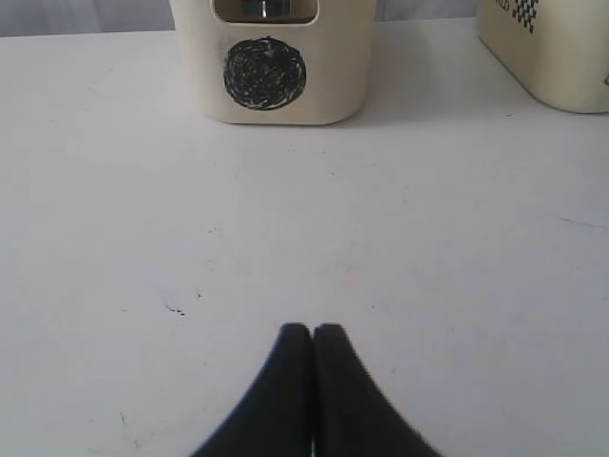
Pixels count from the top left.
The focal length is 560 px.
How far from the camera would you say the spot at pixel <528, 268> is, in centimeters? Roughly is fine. 36 cm
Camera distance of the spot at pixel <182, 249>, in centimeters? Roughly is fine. 37 cm
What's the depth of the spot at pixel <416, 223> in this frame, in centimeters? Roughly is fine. 39 cm
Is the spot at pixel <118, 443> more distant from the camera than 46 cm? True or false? false
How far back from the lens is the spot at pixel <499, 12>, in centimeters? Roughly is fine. 57 cm
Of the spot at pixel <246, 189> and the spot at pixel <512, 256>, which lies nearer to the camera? the spot at pixel <512, 256>
